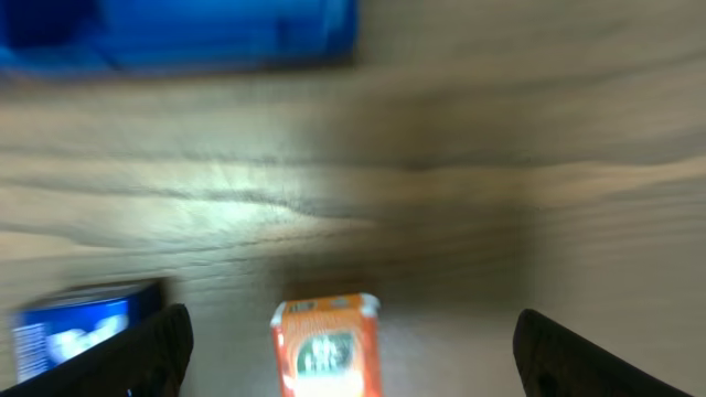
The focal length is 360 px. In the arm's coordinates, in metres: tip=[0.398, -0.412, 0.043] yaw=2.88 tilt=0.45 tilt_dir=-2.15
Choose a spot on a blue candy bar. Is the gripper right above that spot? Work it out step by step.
Blue candy bar: at (83, 331)
Spot straight below the gripper: (337, 291)
Offset right in the image ~ -0.088 m
Offset up in the image ~ -0.012 m
Image right, in the arm's axes = (cos(yaw), sin(yaw)) = (cos(2.88), sin(2.88)) = (-0.966, 0.259)
Image up, in the arm's axes = (-sin(yaw), cos(yaw)) = (-0.259, -0.966)
Move = offset right * image right + offset up * image up = -0.088 * (-0.966, 0.259) + (-0.012) * (-0.259, -0.966) = (0.088, -0.011) m
Target = tip + move = (0.398, -0.412) + (0.088, -0.011) = (0.486, -0.423) m
Distance to move = sqrt(0.088**2 + (-0.011)**2) = 0.089 m
Lined up (within 0.02 m)? 0.089 >= 0.02, so no
